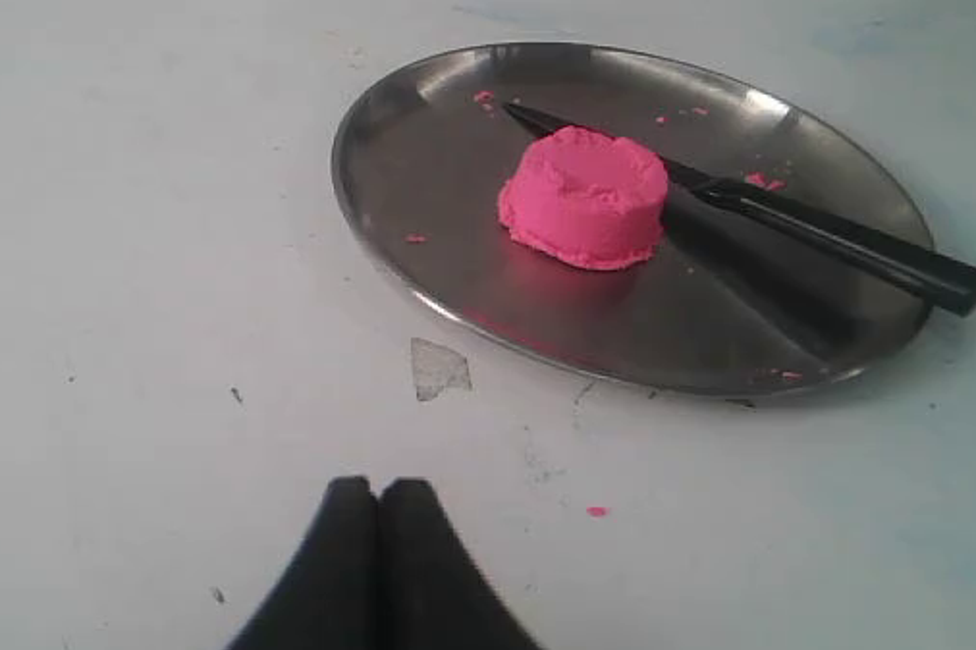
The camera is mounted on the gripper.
required lateral move for the black knife at 795,226 = right
the pink dough at 587,199 distance (gripper tips) = 26.6 cm
fingertips to the black knife at 795,226 along approach axis = 27.0 cm
